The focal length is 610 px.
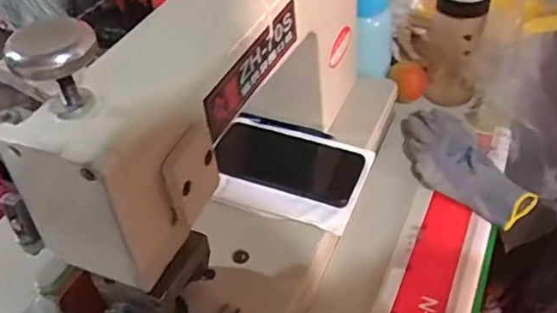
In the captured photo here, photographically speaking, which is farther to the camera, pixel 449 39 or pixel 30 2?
pixel 30 2

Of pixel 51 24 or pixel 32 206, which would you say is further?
pixel 32 206

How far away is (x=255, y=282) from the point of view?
1.847ft

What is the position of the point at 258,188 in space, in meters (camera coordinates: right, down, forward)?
(-0.022, 0.034, 0.654)

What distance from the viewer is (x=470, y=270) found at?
0.611 m

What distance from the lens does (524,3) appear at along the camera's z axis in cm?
93.0

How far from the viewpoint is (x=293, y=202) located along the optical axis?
64.4 centimetres

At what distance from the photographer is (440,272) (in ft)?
2.060

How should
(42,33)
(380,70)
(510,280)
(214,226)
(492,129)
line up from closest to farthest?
(42,33), (214,226), (492,129), (380,70), (510,280)

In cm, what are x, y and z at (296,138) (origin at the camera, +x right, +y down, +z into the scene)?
(2.0, -2.1, 70.0)

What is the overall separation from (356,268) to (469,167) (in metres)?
0.184

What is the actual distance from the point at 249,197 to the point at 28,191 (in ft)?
0.951

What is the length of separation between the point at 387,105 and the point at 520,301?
737 mm

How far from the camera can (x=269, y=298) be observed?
554 mm

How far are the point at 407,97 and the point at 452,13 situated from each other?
5.16 inches

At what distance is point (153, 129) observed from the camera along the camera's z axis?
400 mm

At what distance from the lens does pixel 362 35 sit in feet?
2.589

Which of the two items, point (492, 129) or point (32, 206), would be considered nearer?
point (32, 206)

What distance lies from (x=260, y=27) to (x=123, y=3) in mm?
788

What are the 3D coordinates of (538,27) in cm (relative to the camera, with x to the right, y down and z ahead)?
(38.5, -19.2, 89.7)

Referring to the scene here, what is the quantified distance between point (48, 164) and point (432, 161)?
1.510 feet

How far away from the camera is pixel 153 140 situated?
0.400 m

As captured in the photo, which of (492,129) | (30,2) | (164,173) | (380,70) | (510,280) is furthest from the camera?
(30,2)
